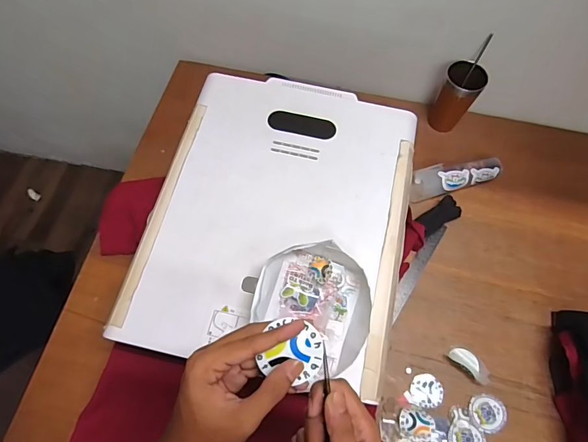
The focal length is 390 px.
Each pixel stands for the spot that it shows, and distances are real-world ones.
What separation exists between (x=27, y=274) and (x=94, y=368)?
1.620 ft

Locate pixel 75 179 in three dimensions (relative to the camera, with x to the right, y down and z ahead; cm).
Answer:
(-98.3, -18.8, 175.1)

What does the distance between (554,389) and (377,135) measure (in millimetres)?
547

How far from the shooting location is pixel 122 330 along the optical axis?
21.84 inches

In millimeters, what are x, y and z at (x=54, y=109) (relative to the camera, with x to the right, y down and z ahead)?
(-1013, -473, 1649)

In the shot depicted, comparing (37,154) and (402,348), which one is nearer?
(402,348)

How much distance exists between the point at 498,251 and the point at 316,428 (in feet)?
2.012

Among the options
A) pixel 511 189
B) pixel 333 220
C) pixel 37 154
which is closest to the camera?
pixel 333 220

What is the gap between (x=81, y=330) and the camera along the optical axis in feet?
2.304

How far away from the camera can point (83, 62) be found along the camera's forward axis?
157.1cm

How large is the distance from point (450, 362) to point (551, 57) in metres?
0.809

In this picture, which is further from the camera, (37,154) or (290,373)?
(37,154)

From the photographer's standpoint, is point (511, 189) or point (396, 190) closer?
point (396, 190)

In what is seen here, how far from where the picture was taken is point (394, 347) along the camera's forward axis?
71.7 cm

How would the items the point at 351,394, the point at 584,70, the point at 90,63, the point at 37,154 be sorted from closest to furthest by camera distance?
the point at 351,394
the point at 584,70
the point at 90,63
the point at 37,154

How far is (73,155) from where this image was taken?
1778mm

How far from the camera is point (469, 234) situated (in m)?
0.811

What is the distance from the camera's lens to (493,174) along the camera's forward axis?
0.825m

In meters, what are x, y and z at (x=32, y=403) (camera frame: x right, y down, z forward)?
(-0.435, 0.303, 0.645)

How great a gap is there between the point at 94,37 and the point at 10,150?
0.688 meters

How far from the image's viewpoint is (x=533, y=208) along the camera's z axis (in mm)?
831

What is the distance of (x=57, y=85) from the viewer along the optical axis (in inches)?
62.66

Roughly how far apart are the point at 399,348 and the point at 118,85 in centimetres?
158.6
